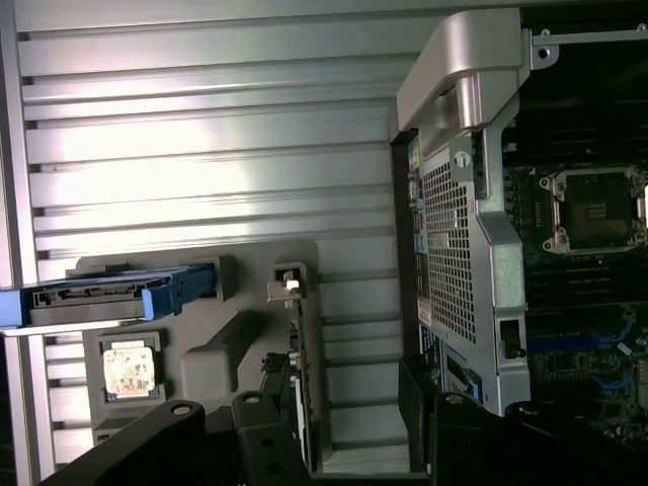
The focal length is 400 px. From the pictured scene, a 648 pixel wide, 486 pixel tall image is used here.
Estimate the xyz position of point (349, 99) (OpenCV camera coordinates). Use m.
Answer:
(0.025, -0.136, 0.365)

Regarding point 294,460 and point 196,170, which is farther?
point 196,170

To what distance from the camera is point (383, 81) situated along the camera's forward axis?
0.364 metres

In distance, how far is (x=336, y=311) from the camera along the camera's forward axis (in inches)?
14.63

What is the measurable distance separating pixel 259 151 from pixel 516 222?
24.0cm

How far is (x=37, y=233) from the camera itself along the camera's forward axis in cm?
37.0

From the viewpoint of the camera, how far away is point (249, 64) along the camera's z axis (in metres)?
0.364

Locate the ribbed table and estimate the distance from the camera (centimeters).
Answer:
(201,151), 36.6 centimeters

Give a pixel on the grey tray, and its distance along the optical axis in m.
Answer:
[232,344], 0.251 m

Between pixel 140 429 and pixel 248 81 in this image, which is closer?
pixel 140 429

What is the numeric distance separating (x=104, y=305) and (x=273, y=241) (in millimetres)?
174

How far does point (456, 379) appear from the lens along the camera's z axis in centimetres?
32.6

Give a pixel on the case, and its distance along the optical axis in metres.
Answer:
[466,232], 0.232 metres

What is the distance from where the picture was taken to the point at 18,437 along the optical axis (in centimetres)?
37.2

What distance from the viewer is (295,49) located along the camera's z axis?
0.363 meters

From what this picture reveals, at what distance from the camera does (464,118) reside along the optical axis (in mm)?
211

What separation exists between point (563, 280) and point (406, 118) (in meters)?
0.207

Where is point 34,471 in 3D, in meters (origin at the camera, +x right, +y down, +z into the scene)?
(-0.273, 0.211, 0.373)

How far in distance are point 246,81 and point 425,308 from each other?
25.8 centimetres

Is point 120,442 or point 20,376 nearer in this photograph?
point 120,442
